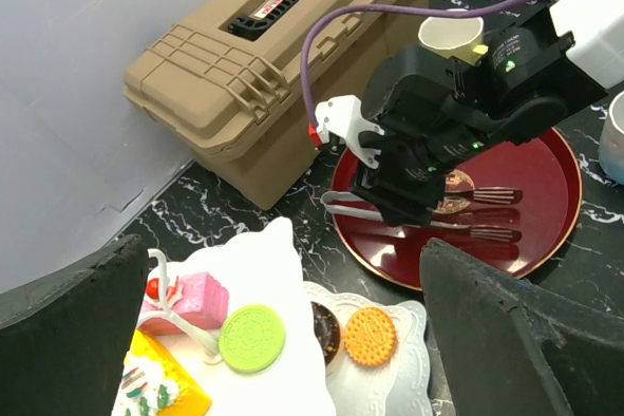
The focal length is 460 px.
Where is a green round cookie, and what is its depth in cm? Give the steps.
Location: (252, 332)
Edges: (251, 305), (251, 372)
Size in the image = 372 - 305 = 67 px
Real size ≈ 4.2 cm
Distance from the camera = focal length × real size / size in the image = 460 × 4.2 / 67 = 28.8 cm
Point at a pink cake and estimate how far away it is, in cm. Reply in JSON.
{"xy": [200, 295], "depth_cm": 29.4}
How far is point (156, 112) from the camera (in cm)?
59.0
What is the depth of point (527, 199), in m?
0.56
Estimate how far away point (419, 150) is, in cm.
41.6
